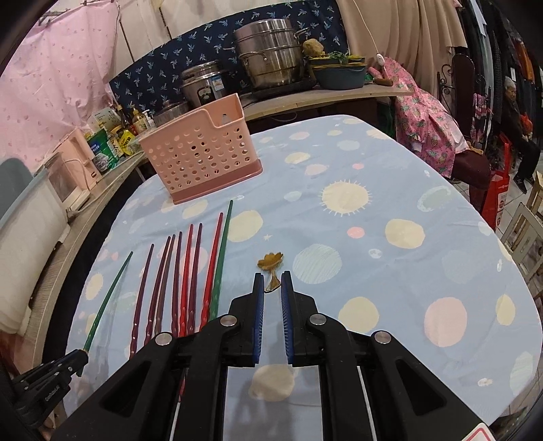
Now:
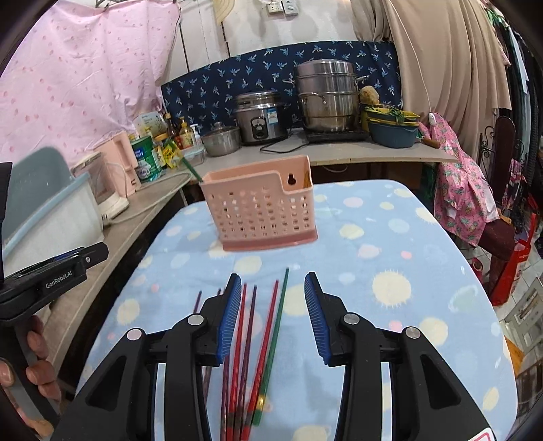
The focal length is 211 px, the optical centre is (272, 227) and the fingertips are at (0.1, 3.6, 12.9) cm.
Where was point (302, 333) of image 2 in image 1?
[250, 257]
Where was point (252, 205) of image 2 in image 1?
[188, 148]
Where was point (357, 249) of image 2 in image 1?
[303, 170]
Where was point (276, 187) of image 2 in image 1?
[206, 124]
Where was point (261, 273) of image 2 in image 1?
[207, 211]
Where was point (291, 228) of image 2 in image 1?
[232, 164]
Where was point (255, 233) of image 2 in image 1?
[198, 176]
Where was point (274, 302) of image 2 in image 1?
[218, 233]
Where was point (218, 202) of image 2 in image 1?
[157, 155]
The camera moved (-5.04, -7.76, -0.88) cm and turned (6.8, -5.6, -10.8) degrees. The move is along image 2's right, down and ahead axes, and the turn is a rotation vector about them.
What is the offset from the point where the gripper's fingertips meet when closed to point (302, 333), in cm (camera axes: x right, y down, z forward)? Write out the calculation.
Same point in image 1: (250, 257)
Lens distortion: too large to triangulate
Depth ≈ 24.4 cm
Right of the camera ≈ 3.8 cm
Down from the camera ≈ 13.6 cm
From the fingertips = (right, down, depth) - fingertips = (3.8, 13.6, 24.4) - (0.1, 3.6, 12.9) = (3.7, 10.0, 11.5) cm
Between the fingers? no
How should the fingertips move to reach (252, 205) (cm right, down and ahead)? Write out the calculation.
Same point in image 1: (188, 148)
Lens distortion: too large to triangulate
Depth ≈ 34.5 cm
Right of the camera ≈ -3.4 cm
Down from the camera ≈ -3.7 cm
From the fingertips = (right, down, depth) - fingertips = (-3.4, -3.7, 34.5) - (0.1, 3.6, 12.9) = (-3.5, -7.3, 21.6) cm
Between the fingers? no
